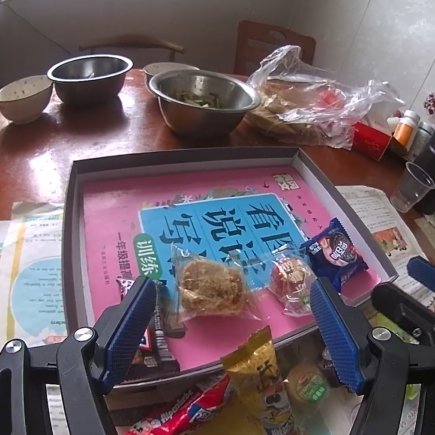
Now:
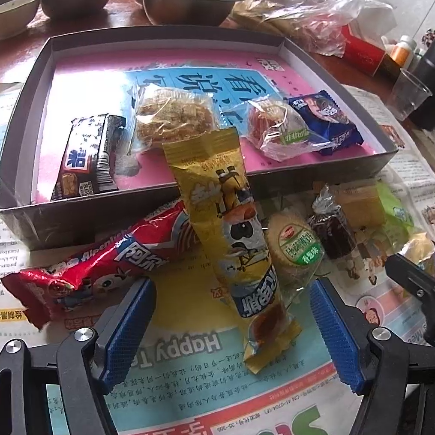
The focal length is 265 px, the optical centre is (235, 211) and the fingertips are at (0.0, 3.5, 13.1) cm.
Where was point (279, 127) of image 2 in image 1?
[299, 293]
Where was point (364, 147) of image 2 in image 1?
[369, 272]
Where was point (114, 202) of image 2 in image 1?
[180, 379]
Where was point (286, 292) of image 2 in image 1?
[299, 417]
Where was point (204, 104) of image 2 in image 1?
[237, 276]
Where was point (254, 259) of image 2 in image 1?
[281, 413]
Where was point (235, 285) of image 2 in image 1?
[267, 423]
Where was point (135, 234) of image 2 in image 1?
[199, 402]
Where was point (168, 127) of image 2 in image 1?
[209, 303]
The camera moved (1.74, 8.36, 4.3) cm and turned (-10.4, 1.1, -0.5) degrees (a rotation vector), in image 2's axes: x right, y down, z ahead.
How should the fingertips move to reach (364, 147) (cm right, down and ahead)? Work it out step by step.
In image 1: (369, 272)
Lens distortion: too large to triangulate
Estimated depth ≈ 23.6 cm
Right of the camera ≈ 12.8 cm
Down from the camera ≈ -6.4 cm
Offset = (right, down, depth) − fingertips = (12.8, -6.4, 23.6) − (0.0, 3.5, 13.1) = (12.8, -9.9, 10.5) cm
Is that point where the fingertips would close? no
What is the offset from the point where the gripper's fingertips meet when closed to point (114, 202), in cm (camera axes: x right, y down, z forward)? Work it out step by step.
In image 1: (180, 379)
Lens distortion: too large to triangulate
Estimated depth ≈ 11.5 cm
Right of the camera ≈ -5.7 cm
Down from the camera ≈ -0.4 cm
Offset = (right, down, depth) − fingertips = (-5.7, -0.4, 11.5) − (0.0, 3.5, 13.1) = (-5.7, -3.9, -1.6) cm
Is that point where the fingertips would close? no
